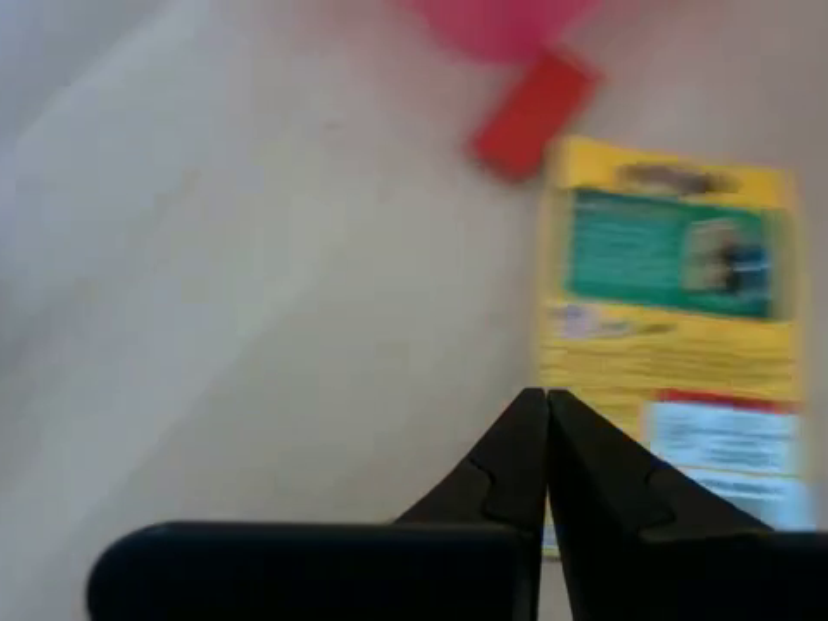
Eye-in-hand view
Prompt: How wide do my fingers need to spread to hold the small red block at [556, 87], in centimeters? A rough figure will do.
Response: The small red block at [556, 87] is approximately 2 cm in width.

